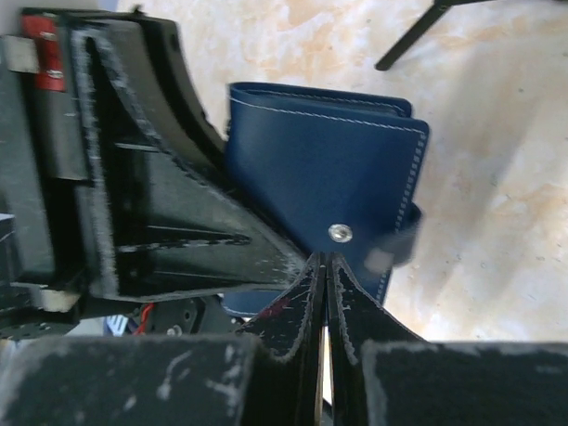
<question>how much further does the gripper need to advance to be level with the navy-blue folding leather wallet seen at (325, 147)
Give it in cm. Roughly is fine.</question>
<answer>3 cm</answer>
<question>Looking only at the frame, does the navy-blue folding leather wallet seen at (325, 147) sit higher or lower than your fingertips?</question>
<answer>higher</answer>
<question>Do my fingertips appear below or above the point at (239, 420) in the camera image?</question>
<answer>above</answer>
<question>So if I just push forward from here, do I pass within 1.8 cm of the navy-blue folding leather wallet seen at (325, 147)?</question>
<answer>no</answer>
